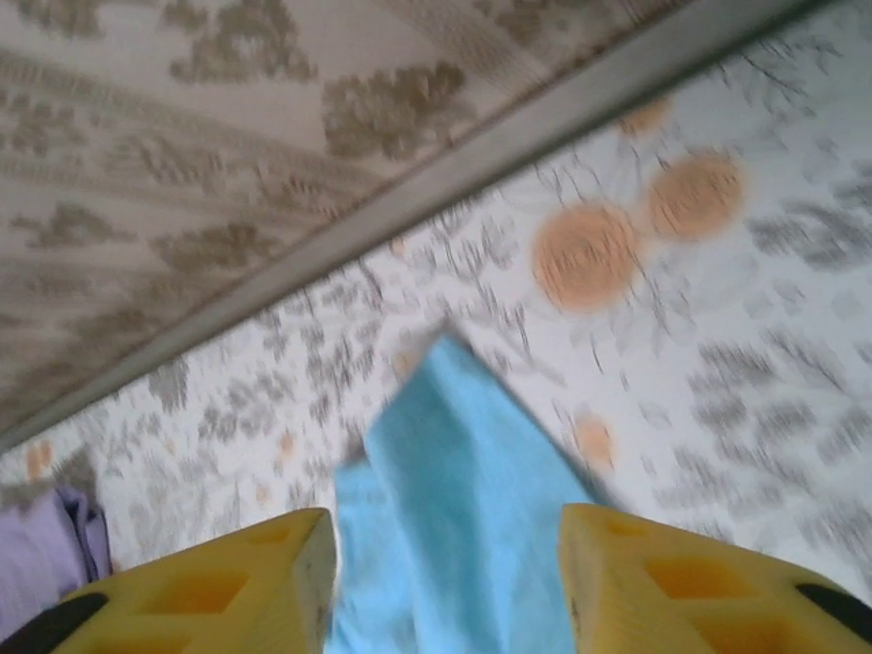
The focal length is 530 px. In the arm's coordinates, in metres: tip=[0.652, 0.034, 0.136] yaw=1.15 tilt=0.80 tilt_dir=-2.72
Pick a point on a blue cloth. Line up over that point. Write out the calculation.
Blue cloth: pixel (458, 491)
Spot straight below the gripper: (641, 443)
Gap right in the picture ~ -0.070 m
Gap up in the picture ~ -0.024 m
Picture right, in the arm's axes = (cos(yaw), sin(yaw)) = (cos(1.15), sin(1.15)) = (0.408, 0.913)
Picture up, in the arm's axes = (-sin(yaw), cos(yaw)) = (-0.913, 0.408)
Move = gap right * picture right + gap up * picture up = -0.070 * (0.408, 0.913) + (-0.024) * (-0.913, 0.408) = (-0.007, -0.074) m
Goal = tip + move = (0.652, 0.034) + (-0.007, -0.074) = (0.645, -0.040) m
Distance to move = sqrt((-0.007)**2 + (-0.074)**2) = 0.074 m
Lined up to begin with (within 0.02 m)? 0.074 >= 0.02, so no
